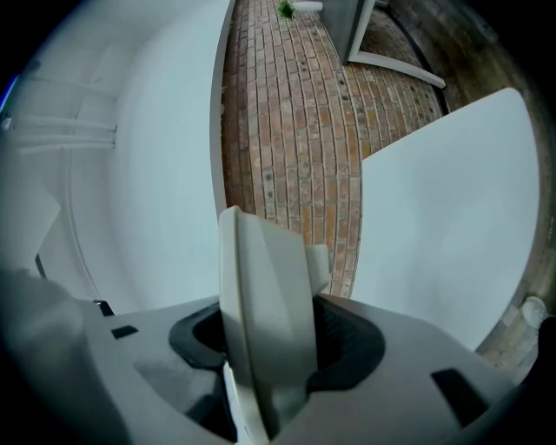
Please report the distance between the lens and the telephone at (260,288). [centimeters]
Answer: 7.2 cm
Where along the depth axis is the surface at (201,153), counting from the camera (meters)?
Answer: 0.497 m
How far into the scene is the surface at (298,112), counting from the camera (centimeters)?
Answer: 50.7 cm
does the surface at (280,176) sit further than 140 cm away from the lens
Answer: nope
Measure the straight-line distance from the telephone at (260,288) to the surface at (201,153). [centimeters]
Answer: 64.5 cm
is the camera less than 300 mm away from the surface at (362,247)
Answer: nope
